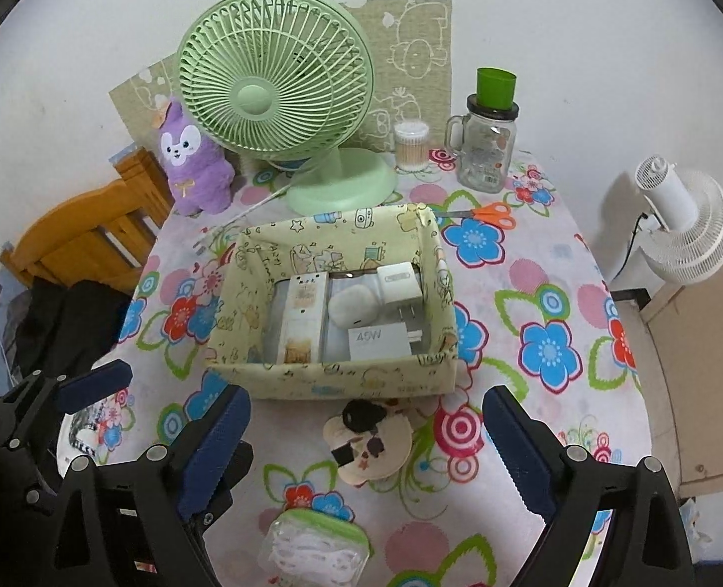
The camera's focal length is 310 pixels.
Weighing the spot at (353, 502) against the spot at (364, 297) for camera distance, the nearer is the spot at (353, 502).
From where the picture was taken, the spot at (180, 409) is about 299 mm away.
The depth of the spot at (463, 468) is 235 mm.
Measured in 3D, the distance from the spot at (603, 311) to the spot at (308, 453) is 378 mm.
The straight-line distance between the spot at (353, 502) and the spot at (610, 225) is 908 mm.
